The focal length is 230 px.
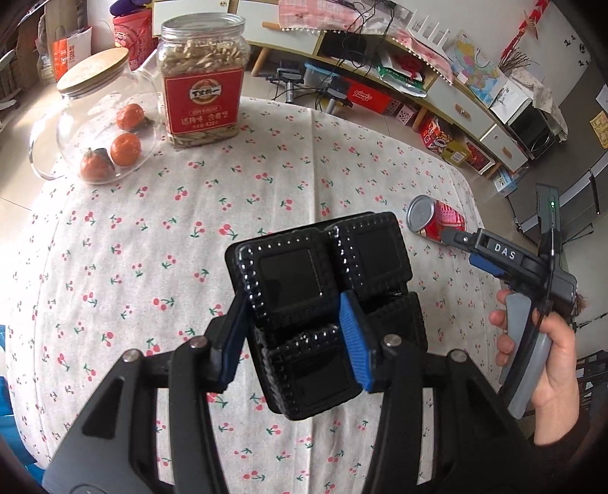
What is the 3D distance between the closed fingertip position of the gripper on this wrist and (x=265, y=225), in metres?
0.11

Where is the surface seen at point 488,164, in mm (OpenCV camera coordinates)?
(1298, -496, 1096)

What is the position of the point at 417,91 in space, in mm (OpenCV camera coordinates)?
(566, -672, 803)

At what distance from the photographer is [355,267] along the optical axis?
11.9 centimetres

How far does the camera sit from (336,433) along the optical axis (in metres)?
0.16

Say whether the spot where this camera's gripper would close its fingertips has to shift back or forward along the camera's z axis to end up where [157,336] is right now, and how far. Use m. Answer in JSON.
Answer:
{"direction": "forward", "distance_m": 0.027}

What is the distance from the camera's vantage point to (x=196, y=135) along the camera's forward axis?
23.4 centimetres

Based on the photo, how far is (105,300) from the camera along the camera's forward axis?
15.3 centimetres

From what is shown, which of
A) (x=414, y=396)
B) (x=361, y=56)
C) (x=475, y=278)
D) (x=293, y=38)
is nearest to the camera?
(x=414, y=396)

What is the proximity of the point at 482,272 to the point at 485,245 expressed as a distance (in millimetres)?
225

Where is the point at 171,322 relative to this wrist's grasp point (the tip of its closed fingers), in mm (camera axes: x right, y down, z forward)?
(-102, 34, 36)

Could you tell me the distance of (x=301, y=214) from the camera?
9.50 inches

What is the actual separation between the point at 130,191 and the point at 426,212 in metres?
0.34

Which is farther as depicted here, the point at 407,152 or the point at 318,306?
the point at 407,152

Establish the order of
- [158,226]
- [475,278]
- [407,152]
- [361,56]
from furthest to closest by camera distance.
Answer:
[361,56] > [407,152] > [475,278] > [158,226]

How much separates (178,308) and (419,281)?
0.27 metres

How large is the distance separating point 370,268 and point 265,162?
19.0 centimetres

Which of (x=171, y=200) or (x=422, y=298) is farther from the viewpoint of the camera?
(x=422, y=298)

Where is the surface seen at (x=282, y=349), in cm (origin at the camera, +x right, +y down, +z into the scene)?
(-0.6, 5.3, 10.4)

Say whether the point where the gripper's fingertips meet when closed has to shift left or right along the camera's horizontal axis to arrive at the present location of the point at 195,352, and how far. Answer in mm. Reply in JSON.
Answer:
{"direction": "left", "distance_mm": 34}

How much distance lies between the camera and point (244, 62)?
0.590 ft

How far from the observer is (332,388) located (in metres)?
0.10

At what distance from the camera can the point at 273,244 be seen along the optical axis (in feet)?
0.38

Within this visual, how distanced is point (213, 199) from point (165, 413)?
0.21 metres

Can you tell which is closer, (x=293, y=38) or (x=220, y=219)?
(x=220, y=219)

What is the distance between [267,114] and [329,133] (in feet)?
0.31

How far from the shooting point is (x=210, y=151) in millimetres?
248
